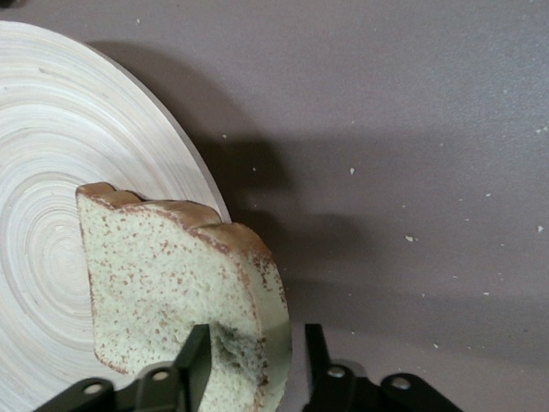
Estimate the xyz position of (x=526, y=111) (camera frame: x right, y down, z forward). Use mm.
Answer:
(110, -41, 154)

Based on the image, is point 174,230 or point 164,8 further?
point 164,8

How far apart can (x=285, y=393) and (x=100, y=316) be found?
4.81 inches

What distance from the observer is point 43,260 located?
251 mm

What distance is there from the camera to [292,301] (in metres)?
0.211

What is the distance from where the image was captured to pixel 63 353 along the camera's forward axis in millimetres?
261

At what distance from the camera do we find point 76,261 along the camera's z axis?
0.789 ft

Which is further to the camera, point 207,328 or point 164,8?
point 164,8

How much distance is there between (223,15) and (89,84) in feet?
0.260

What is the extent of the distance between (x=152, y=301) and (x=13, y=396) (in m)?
0.203

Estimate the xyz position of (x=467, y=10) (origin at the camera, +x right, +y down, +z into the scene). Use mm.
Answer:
(84, -85, 154)

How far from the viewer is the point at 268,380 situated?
14.5 centimetres

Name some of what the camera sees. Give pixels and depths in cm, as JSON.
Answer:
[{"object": "plate", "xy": [37, 174], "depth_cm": 23.3}, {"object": "slice", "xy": [172, 299], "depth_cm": 16.8}]

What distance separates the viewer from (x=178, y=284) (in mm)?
163

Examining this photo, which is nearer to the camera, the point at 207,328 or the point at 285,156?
the point at 207,328

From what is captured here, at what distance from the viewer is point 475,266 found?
0.565ft

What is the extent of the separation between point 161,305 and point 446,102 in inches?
6.51

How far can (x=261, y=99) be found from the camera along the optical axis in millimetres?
194
